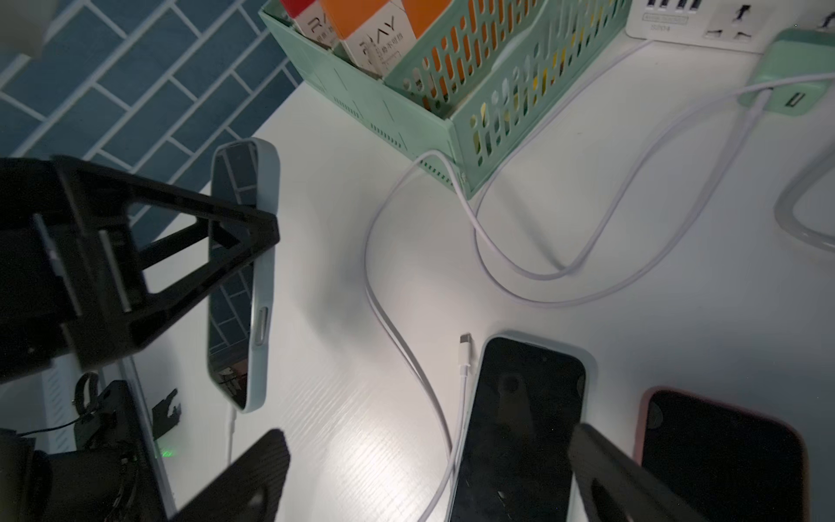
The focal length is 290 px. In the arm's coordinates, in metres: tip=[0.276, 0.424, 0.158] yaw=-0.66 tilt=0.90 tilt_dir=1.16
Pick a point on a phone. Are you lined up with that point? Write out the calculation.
Phone: at (514, 468)
Going straight down, the gripper lands at: (477, 418)
Gap right in the picture ≈ 0.023 m
Gap up in the picture ≈ -0.029 m
Picture right, in the arm's axes = (cos(yaw), sin(yaw)) = (cos(-0.66), sin(-0.66)) = (0.790, -0.613)
Picture up, in the arm's axes = (-sin(yaw), cos(yaw)) = (0.613, 0.790)
Move = gap right × picture right + gap up × picture up = 0.023 × (0.790, -0.613) + (-0.029) × (0.613, 0.790) = (0.000, -0.037) m
Goal = tip + move = (0.276, 0.424) + (0.000, -0.037) = (0.276, 0.387) m
Distance to move = √(0.000² + (-0.037)²) = 0.037 m
Lined up (within 0.02 m)? 0.037 ≥ 0.02, so no
